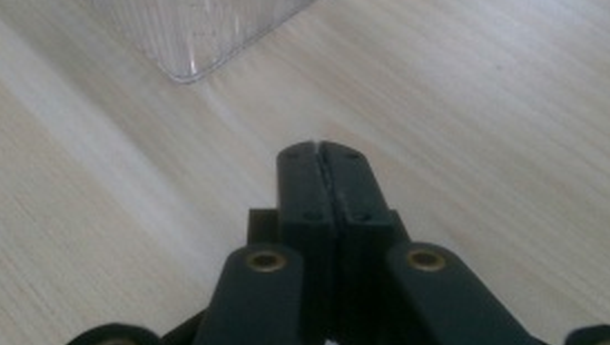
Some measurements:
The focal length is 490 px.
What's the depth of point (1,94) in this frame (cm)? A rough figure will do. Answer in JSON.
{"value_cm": 15}

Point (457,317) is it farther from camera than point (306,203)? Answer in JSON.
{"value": false}

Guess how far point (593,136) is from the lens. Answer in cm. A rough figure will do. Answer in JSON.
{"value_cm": 17}

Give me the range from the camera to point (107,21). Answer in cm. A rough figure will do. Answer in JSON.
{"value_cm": 17}

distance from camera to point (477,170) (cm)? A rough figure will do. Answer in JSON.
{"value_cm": 16}

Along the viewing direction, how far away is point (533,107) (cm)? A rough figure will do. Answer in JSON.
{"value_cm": 17}

